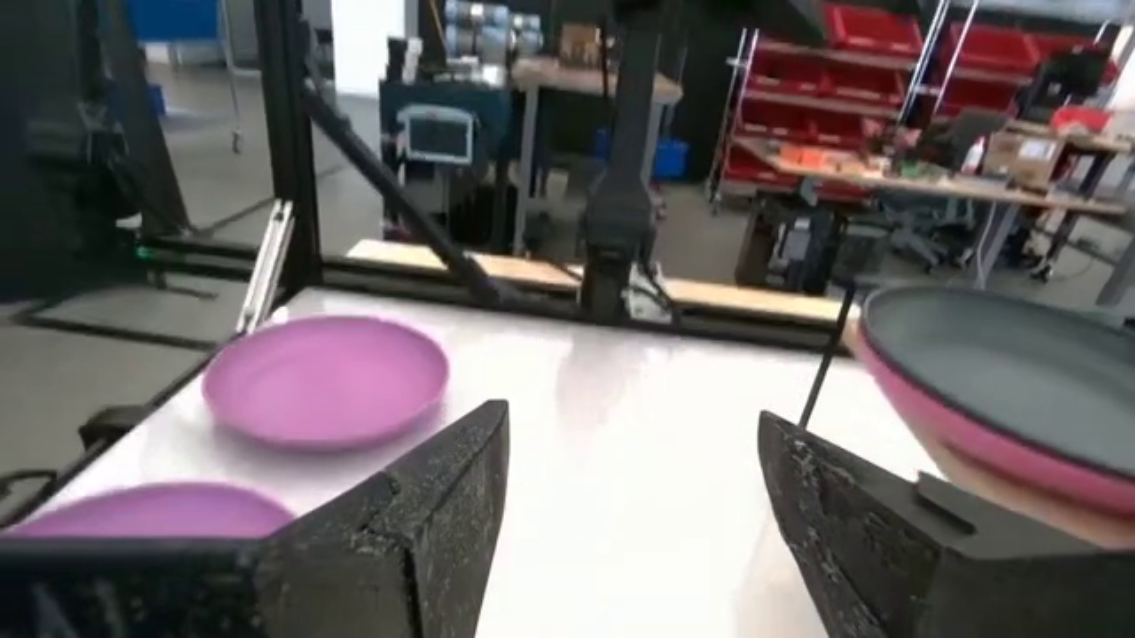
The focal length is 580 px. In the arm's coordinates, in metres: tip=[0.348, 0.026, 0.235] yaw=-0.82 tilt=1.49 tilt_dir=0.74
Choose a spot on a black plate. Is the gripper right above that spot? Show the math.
Black plate: pixel (1017, 369)
Where the gripper would land: below the picture
Error right in the picture ~ 0.260 m
Error up in the picture ~ 0.201 m
Picture right, in the arm's axes = (cos(yaw), sin(yaw)) = (cos(-0.82), sin(-0.82)) = (0.682, -0.731)
Picture up, in the arm's axes = (-sin(yaw), cos(yaw)) = (0.731, 0.682)
Move = error right * picture right + error up * picture up = 0.260 * (0.682, -0.731) + 0.201 * (0.731, 0.682) = (0.324, -0.053) m
Target = tip + move = (0.348, 0.026) + (0.324, -0.053) = (0.672, -0.027) m
Length of the move = sqrt(0.324**2 + (-0.053)**2) = 0.328 m
Lined up (within 0.02 m)? 0.328 >= 0.02, so no
